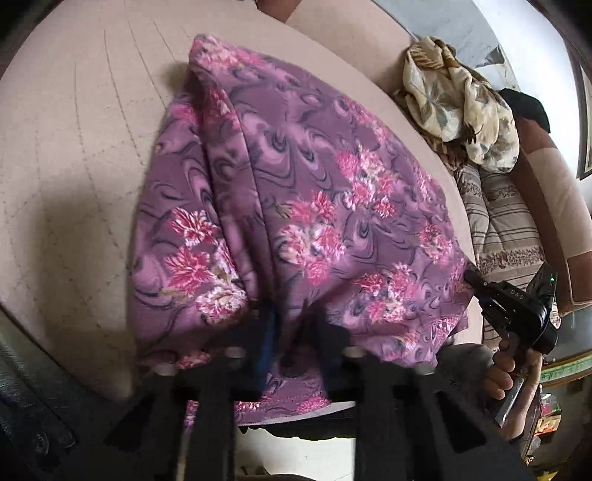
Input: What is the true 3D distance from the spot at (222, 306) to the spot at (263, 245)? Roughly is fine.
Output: 4 centimeters
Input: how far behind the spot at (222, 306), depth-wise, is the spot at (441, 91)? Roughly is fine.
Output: 31 centimeters
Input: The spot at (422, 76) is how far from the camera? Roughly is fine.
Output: 42 centimeters
